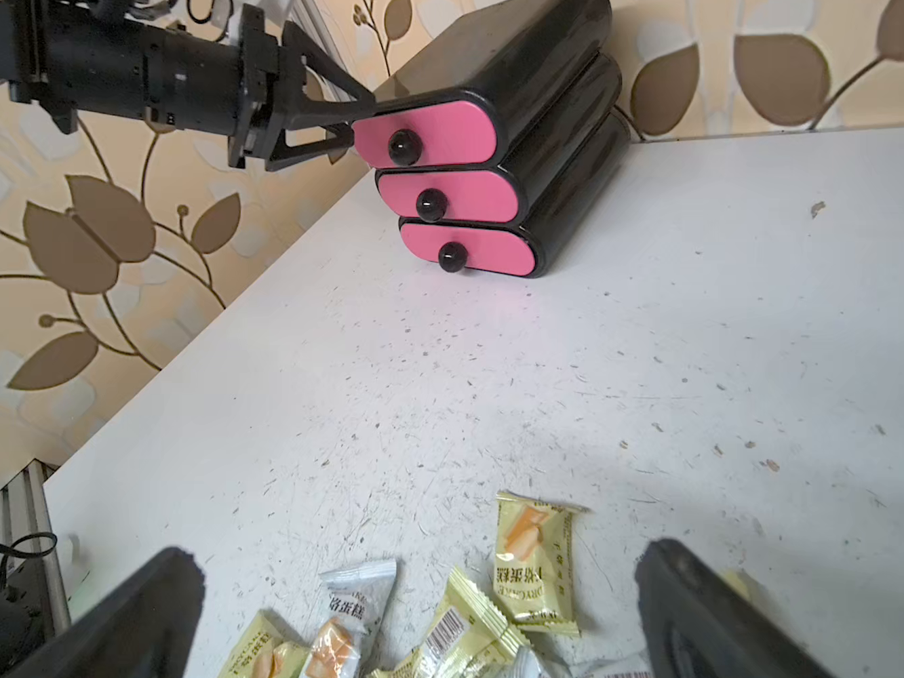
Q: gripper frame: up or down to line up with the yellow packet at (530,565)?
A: Move down.
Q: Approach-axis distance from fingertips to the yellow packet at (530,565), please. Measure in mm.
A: Estimated 111 millimeters.
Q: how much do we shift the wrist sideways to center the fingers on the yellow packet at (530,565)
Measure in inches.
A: 2.7 inches to the right or so.
